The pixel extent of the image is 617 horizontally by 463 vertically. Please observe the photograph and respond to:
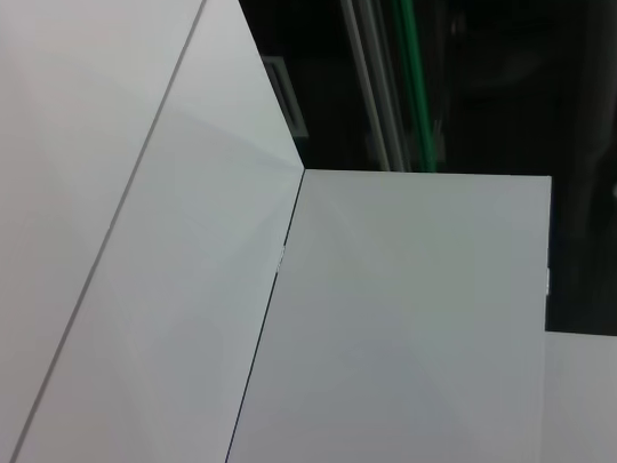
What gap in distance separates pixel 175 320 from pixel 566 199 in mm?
3419

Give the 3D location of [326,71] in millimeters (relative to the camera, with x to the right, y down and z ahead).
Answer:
(78, -704, 3087)

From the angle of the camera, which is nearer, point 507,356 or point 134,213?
point 134,213

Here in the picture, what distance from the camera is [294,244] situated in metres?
1.136

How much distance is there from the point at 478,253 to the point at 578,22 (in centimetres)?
226.4

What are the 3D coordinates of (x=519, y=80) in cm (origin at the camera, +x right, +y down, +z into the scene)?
(97.2, -69.5, 323.3)

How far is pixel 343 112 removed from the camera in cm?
324.7

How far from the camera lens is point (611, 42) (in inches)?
114.83

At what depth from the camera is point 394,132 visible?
312.3 cm

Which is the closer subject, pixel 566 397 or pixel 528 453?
pixel 528 453

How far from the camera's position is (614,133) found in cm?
342.5

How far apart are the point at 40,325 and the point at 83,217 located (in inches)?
4.24

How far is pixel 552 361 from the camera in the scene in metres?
1.531

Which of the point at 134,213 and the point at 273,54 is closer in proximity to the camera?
the point at 134,213

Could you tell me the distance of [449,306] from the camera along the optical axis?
1011 mm

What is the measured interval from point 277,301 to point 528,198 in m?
0.423

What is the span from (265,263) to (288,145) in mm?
210

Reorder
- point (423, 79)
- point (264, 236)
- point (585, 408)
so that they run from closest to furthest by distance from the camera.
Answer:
point (264, 236), point (585, 408), point (423, 79)

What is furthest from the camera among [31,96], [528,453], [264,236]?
[264,236]

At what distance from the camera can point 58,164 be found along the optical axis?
611 millimetres

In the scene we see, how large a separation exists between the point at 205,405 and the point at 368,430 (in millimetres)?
222

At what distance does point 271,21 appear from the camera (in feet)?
9.669

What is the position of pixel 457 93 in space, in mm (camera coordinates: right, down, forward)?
(709, -658, 3330)
